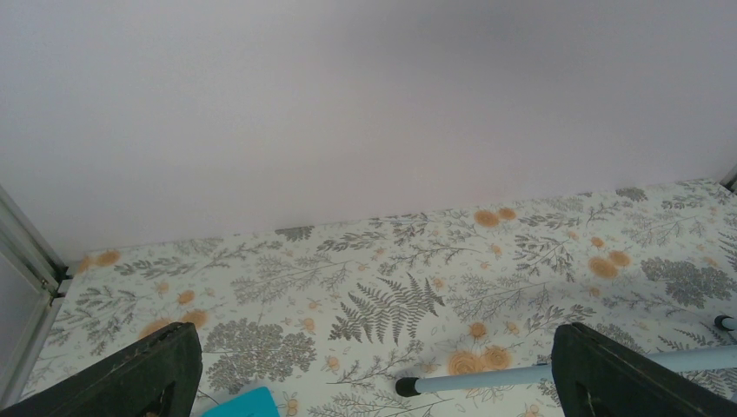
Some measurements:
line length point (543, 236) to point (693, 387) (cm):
58
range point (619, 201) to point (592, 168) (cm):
9
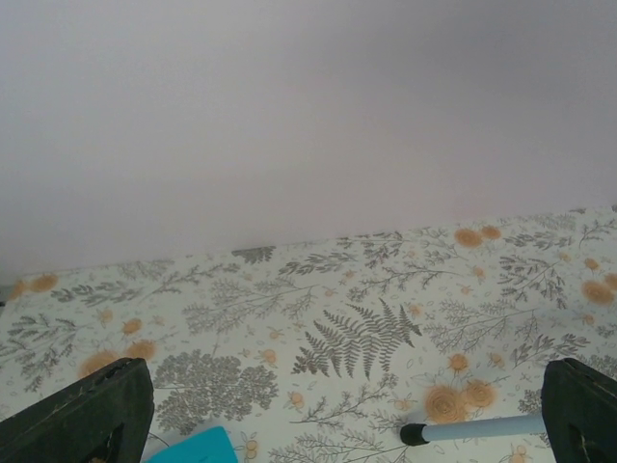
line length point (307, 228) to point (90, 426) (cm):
50
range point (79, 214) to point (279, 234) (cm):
24
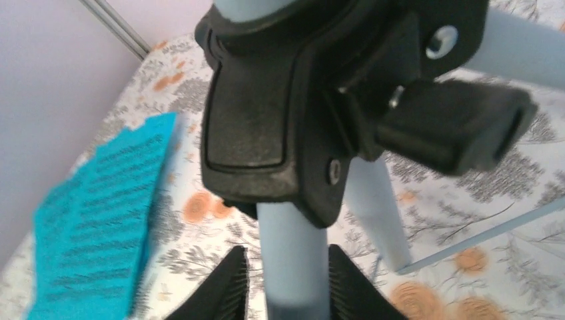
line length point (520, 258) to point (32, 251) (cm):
63
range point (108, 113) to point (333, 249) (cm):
71
